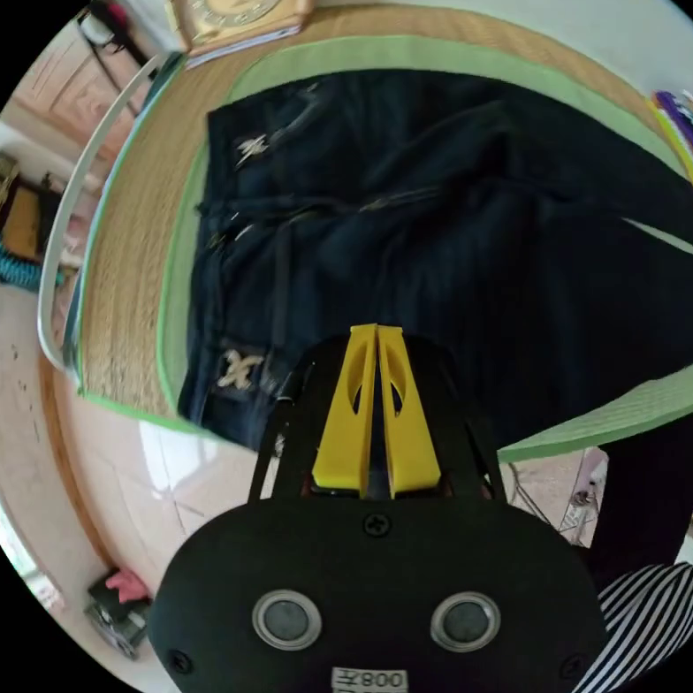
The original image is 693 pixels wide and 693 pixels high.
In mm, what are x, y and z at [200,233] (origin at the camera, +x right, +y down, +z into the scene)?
(-166, -121, 236)

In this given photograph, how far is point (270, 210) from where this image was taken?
212 millimetres

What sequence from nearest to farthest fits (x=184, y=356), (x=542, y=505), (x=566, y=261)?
(x=566, y=261) < (x=184, y=356) < (x=542, y=505)

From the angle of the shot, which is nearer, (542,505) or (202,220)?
(202,220)

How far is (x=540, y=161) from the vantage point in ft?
0.563

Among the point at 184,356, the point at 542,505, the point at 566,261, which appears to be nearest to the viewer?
the point at 566,261

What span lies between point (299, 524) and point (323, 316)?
0.574 ft

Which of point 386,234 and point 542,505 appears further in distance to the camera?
point 542,505

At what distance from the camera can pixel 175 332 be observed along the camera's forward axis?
24.6 centimetres

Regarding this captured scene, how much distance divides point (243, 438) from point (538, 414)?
0.277 m

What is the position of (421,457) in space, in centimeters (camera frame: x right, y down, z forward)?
(2.1, 3.2, 6.6)

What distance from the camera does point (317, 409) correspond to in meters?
0.083

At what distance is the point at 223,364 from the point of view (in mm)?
226

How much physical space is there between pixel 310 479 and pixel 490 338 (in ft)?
0.606

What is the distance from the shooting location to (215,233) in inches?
8.80

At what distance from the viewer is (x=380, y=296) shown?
20.5 centimetres

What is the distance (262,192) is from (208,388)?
0.200 metres

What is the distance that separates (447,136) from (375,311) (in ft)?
0.666

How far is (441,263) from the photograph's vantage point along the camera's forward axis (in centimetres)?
19.5

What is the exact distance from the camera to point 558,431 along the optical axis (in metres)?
0.179

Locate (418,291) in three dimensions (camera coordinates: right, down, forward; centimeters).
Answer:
(6.0, -4.7, 19.9)

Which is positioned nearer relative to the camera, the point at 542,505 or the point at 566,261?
the point at 566,261

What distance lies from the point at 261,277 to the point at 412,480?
0.680ft
